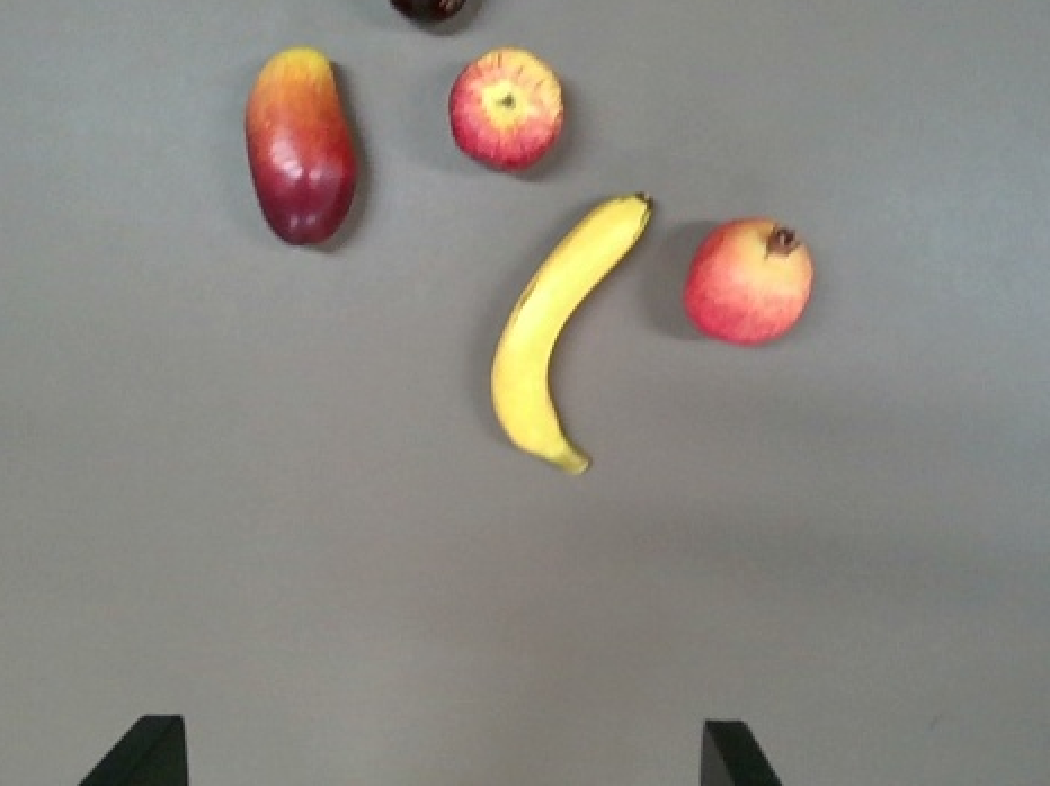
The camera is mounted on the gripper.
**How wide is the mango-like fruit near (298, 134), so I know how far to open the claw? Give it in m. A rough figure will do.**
Approx. 0.06 metres.

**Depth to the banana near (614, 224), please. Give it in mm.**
Approx. 557 millimetres.

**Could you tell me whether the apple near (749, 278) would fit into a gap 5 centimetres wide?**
No.

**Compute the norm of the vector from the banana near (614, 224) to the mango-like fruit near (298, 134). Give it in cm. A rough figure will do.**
Approx. 20 centimetres.

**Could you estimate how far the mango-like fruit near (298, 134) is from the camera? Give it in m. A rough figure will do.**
Approx. 0.54 metres.

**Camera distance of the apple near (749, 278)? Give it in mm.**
Approx. 522 millimetres.

